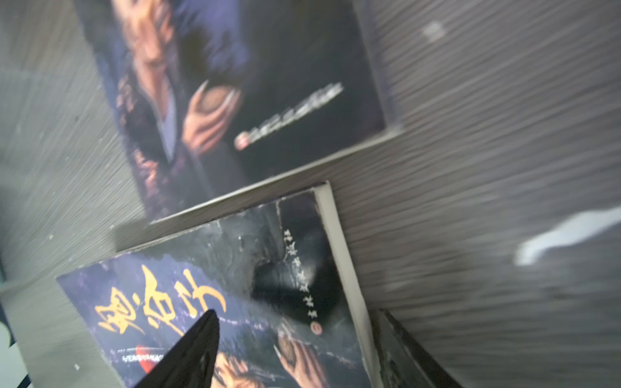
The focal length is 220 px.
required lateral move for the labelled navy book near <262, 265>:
Left.
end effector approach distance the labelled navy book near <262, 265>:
1.1 cm.
